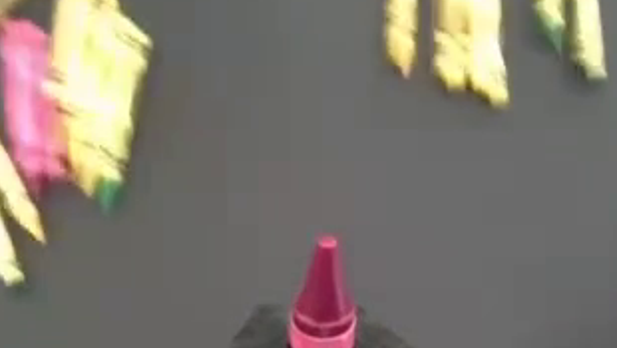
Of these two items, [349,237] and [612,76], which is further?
[612,76]

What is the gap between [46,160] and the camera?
28.4cm

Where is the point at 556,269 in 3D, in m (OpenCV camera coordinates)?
(0.110, 0.043, 0.295)

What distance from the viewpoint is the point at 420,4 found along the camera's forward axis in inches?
13.52

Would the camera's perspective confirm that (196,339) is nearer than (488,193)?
Yes

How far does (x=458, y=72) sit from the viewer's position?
1.075 ft

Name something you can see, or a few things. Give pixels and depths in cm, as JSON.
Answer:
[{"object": "magenta crayon", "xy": [319, 301], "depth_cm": 9.0}]

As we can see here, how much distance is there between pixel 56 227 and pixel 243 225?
0.083 metres

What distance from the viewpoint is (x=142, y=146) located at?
0.298 metres

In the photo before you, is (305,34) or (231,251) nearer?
(231,251)

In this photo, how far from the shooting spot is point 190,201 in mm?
290

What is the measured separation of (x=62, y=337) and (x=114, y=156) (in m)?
0.084

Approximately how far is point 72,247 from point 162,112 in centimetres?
7.7

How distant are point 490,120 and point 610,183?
0.062m

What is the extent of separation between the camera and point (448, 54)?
0.331 metres

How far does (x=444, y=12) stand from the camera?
0.340m

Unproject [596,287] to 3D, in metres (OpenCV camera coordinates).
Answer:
(0.127, 0.051, 0.293)

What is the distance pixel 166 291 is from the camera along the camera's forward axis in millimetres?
273
